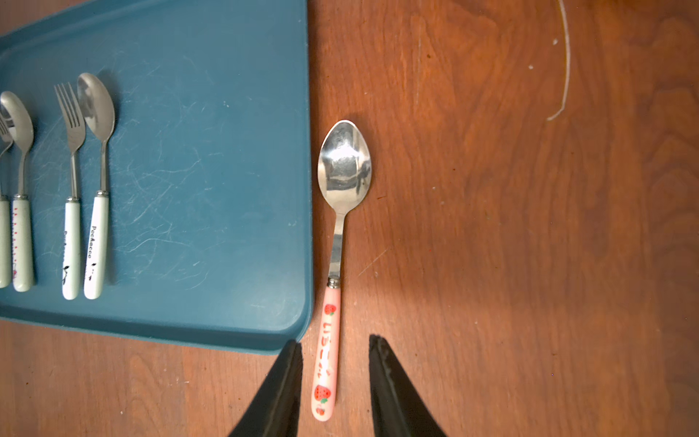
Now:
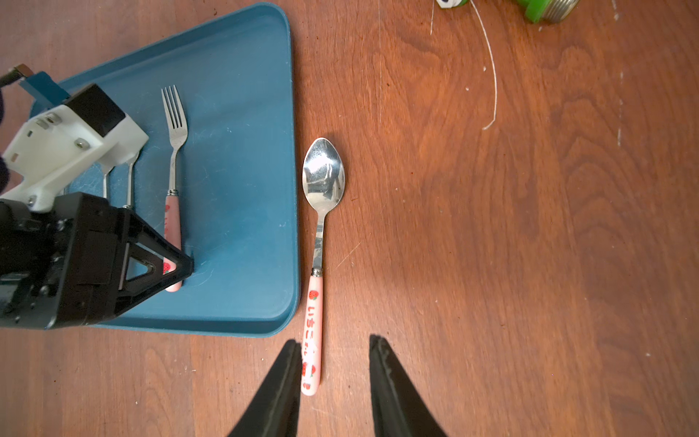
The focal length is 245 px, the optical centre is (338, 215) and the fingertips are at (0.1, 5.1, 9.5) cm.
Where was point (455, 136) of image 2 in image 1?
[511, 126]
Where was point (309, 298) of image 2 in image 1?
[325, 312]
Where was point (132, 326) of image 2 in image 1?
[113, 331]
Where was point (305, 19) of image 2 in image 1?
out of view
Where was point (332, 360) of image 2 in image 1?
[348, 381]
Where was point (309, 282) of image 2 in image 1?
[325, 294]
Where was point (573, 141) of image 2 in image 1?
[662, 140]
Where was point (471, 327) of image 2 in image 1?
[516, 354]
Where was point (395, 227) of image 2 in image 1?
[431, 233]
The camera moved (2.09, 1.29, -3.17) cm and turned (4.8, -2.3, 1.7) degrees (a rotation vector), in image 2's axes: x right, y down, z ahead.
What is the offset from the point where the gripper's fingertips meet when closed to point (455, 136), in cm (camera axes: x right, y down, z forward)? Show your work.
In image 1: (511, 126)
Lens distortion: small
Corrected for the turn = (511, 126) rotated by (-4.8, 2.3, -1.7) degrees = (519, 141)
Disparity in x = 519 - 455 = 64 px
Pixels from centre = 519 - 338 = 181 px
Depth = (focal length * move right - pixels from centre * move ahead) / disparity = (245 * 2.09 - 181 * (-3.17)) / 64 = (512.05 - (-573.77)) / 64 = 1085.82 / 64 = 17.0 cm
Right of the camera ≈ 8.1 cm
Down from the camera ≈ -5.1 cm
From the fingertips = (right, down, depth) - fingertips = (8.1, -5.1, 17.0) - (0.1, 5.1, 9.5) = (8.0, -10.2, 7.5) cm
Is that point where the fingertips would close? no
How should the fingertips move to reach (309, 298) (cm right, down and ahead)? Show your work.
In image 1: (325, 312)
Lens distortion: small
Corrected for the turn = (325, 312) rotated by (-4.8, 2.3, -1.7) degrees = (338, 337)
Disparity in y = 337 - 298 = 39 px
Pixels from centre = 337 - 215 = 122 px
Depth = (focal length * move down - pixels from centre * move ahead) / disparity = (245 * 1.29 - 122 * (-3.17)) / 39 = (316.05 - (-386.74)) / 39 = 702.79 / 39 = 18.0 cm
Right of the camera ≈ -2.1 cm
Down from the camera ≈ 5.7 cm
From the fingertips = (right, down, depth) - fingertips = (-2.1, 5.7, 18.0) - (0.1, 5.1, 9.5) = (-2.2, 0.6, 8.5) cm
Is that point where the fingertips would close? no
